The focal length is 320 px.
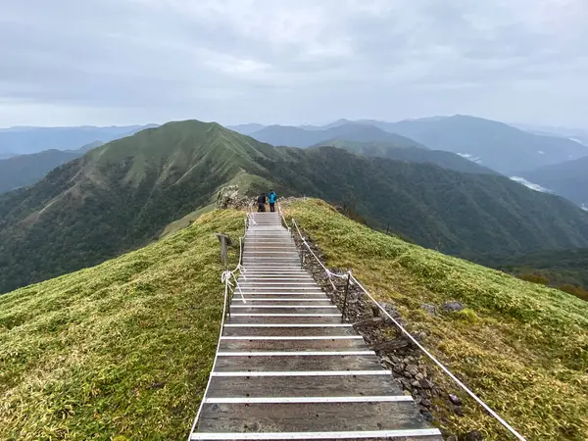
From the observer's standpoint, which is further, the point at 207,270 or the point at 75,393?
the point at 207,270

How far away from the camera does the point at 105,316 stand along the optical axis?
10133 mm

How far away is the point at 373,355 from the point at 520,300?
9.83 m

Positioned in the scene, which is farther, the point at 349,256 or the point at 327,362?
the point at 349,256

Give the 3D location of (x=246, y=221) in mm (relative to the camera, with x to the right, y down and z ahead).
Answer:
(-3013, 93, 20141)

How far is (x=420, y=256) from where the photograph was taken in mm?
17500

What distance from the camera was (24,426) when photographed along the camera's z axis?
5695 millimetres

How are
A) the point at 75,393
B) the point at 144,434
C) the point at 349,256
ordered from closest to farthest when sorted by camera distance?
the point at 144,434 → the point at 75,393 → the point at 349,256

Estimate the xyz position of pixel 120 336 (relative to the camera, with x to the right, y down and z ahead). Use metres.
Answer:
(-4.68, 3.13, 8.55)

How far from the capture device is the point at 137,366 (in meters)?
7.26

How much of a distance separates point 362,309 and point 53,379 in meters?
7.75

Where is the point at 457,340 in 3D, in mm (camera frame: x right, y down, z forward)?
(4594, 3380, 8945)

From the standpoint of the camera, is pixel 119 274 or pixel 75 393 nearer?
pixel 75 393

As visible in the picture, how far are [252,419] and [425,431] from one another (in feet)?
7.93

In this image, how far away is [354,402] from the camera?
484 cm

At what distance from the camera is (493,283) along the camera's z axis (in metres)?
15.2

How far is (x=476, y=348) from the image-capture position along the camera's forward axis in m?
8.72

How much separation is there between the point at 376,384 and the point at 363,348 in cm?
120

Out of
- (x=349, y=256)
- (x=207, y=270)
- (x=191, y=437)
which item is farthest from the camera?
(x=349, y=256)

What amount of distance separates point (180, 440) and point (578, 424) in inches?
301

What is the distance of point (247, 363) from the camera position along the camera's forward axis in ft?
19.0

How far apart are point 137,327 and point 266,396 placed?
566 cm

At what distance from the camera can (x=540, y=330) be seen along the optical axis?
10773 mm
